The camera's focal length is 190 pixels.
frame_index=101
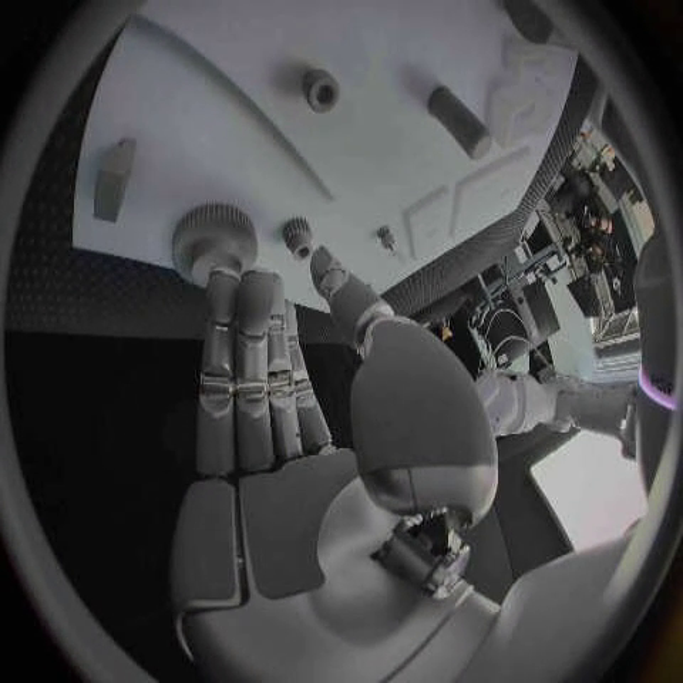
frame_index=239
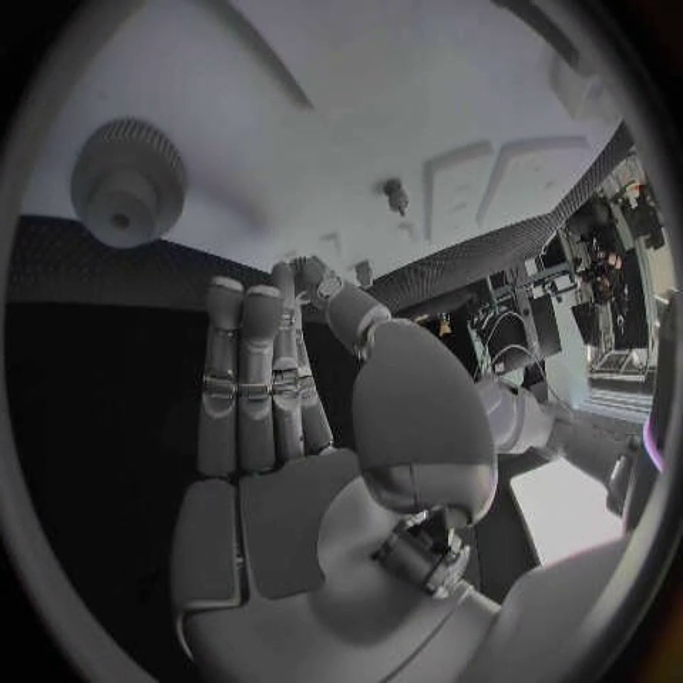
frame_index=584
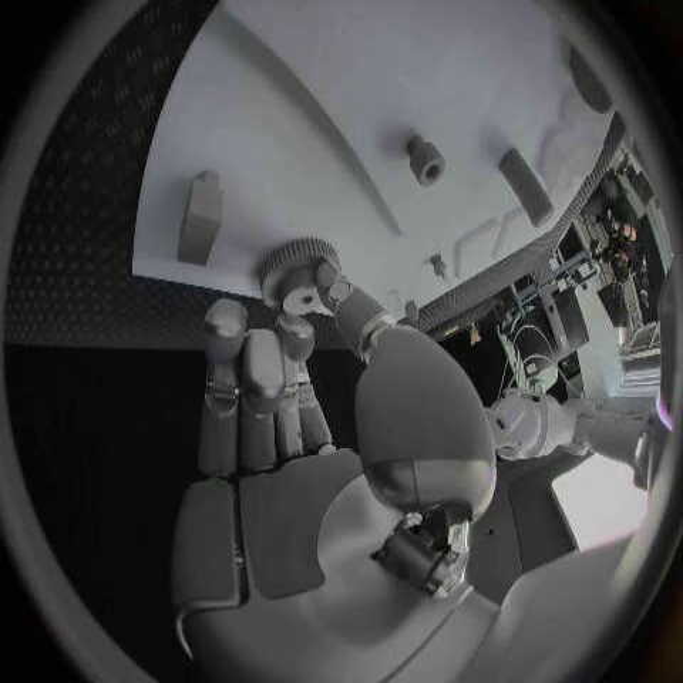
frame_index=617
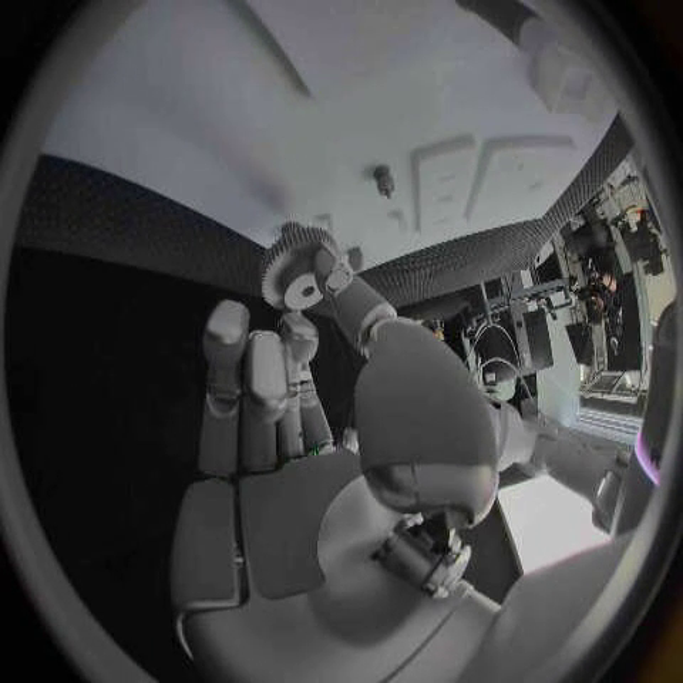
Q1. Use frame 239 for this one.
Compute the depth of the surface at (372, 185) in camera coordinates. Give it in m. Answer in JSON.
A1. {"value_m": 0.115}

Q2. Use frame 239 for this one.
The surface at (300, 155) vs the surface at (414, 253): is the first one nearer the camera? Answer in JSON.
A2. {"value": true}

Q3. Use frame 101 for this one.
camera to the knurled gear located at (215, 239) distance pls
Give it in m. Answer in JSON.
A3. {"value_m": 0.097}

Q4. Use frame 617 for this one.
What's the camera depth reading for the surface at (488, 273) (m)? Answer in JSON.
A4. {"value_m": 0.446}

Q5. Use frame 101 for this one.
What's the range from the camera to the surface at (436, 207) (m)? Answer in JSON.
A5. {"value_m": 0.168}

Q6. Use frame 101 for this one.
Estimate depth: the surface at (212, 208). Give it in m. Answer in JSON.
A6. {"value_m": 0.091}

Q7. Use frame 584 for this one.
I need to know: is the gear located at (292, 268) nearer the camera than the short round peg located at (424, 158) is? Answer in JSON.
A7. {"value": false}

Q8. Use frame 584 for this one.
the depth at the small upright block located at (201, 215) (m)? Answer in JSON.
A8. {"value_m": 0.052}

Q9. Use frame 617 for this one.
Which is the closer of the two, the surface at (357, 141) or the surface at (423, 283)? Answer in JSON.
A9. {"value": "surface at (357, 141)"}

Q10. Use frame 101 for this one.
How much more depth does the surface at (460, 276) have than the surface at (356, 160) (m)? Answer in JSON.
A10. {"value_m": 0.395}

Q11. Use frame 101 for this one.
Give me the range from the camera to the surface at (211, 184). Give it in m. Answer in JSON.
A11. {"value_m": 0.082}

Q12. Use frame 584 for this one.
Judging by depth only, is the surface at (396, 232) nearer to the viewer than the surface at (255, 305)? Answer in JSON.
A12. {"value": true}

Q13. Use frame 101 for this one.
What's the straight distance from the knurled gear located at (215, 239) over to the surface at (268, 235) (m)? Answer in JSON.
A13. {"value_m": 0.048}

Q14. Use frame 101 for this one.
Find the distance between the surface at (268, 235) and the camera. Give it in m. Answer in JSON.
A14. {"value_m": 0.137}

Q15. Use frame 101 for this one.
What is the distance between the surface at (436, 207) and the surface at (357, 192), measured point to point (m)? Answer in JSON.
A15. {"value_m": 0.098}

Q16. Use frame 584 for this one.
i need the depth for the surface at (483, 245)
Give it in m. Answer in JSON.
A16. {"value_m": 0.180}

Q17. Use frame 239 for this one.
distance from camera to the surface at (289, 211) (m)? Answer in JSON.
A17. {"value_m": 0.121}

